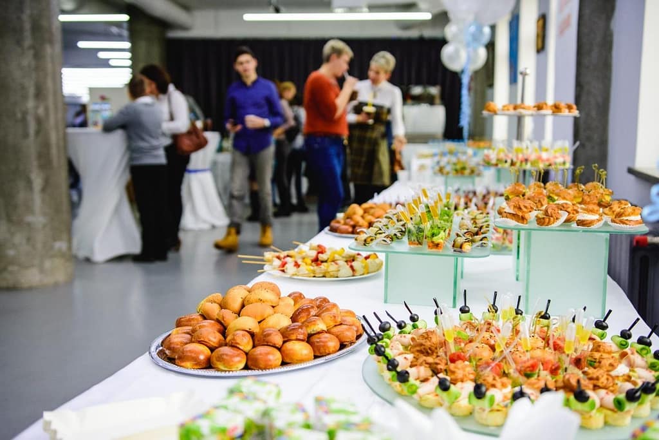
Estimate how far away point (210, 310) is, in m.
1.322
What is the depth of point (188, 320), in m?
1.317
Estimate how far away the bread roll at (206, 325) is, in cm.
124.3
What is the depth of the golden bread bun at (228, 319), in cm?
127.8
